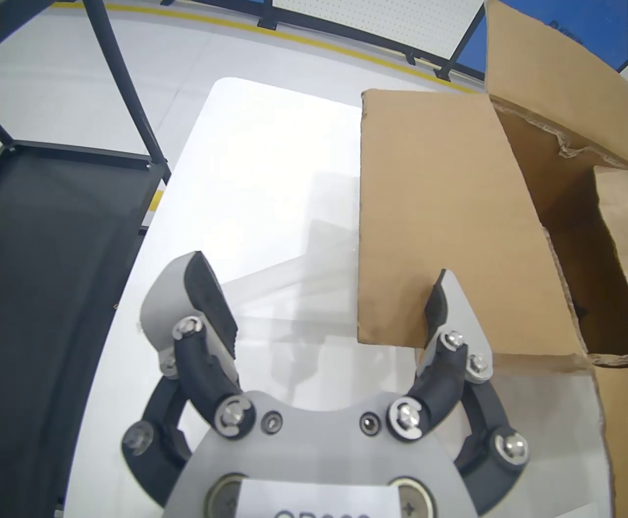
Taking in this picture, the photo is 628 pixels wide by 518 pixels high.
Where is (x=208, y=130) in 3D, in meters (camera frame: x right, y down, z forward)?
(-0.156, -0.182, 0.323)

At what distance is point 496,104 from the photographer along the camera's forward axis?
0.21 meters

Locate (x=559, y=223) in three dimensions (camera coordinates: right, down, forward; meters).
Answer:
(0.356, -0.053, 0.325)

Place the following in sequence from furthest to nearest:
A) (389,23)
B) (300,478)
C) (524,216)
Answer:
(389,23) → (524,216) → (300,478)

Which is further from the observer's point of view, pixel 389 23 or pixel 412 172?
pixel 389 23

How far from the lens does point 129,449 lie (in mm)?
61

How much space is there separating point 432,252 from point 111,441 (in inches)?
10.90

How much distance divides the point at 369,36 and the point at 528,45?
2.14m

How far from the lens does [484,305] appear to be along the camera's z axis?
0.386 ft

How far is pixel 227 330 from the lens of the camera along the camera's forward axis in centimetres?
10.1

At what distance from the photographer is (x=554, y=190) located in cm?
28.0

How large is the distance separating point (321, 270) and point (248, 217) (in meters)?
0.11

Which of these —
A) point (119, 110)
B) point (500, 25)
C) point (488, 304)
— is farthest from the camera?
point (119, 110)

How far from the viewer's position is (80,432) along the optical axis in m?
0.17

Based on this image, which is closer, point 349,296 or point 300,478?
point 300,478

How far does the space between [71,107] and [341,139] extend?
57.36 inches

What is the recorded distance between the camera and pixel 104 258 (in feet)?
1.33

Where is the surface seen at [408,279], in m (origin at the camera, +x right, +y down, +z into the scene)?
(0.047, 0.011, 0.123)

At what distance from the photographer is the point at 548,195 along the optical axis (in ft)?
0.95

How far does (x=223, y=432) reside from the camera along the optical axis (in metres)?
0.06

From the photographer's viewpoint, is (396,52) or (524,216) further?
(396,52)

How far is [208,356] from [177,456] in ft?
0.10

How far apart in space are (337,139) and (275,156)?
107 mm
